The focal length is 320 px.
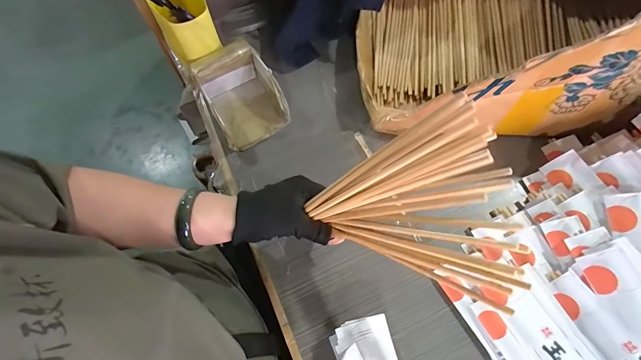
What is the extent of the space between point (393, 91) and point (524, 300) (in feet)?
1.098

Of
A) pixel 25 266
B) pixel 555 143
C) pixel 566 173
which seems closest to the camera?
pixel 25 266

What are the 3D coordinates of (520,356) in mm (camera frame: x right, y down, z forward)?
(218, 192, 348)

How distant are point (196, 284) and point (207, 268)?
0.143ft

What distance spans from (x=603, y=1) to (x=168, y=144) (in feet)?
4.123

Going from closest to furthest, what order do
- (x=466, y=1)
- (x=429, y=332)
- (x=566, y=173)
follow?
(x=429, y=332)
(x=566, y=173)
(x=466, y=1)

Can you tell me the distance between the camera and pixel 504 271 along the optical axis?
0.802 ft

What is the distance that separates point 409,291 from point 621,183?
28.6 cm

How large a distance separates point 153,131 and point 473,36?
110.2 centimetres

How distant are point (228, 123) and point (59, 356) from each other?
0.375 metres

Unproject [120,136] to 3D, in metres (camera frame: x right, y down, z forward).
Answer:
(-0.739, -0.159, 1.180)

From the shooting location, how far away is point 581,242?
36.8 centimetres

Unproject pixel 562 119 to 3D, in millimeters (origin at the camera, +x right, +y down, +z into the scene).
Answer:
(342, -86, 451)

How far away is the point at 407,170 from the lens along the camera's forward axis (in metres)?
0.306

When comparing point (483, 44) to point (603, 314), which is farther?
point (483, 44)

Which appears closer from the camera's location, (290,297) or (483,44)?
(290,297)

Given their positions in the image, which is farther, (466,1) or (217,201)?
(466,1)

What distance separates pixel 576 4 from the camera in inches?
22.87

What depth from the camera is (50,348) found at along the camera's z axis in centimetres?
18.1

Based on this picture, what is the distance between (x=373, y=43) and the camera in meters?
0.539

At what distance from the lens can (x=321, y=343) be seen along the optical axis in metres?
0.375

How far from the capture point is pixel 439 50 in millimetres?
514

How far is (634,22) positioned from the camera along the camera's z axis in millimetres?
328
